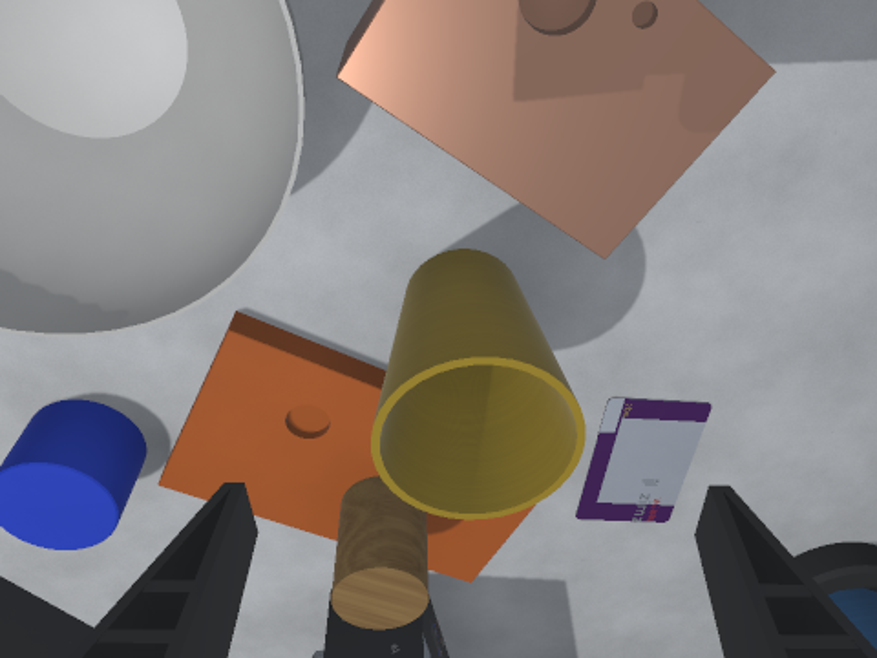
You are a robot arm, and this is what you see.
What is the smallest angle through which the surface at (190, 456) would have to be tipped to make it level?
roughly 0 deg
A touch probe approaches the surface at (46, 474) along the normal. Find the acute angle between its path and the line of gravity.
roughly 2 deg
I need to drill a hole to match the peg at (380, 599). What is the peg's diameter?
roughly 43 mm
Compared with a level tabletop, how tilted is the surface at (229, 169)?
roughly 46 deg
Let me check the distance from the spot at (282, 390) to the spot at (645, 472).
roughly 195 mm
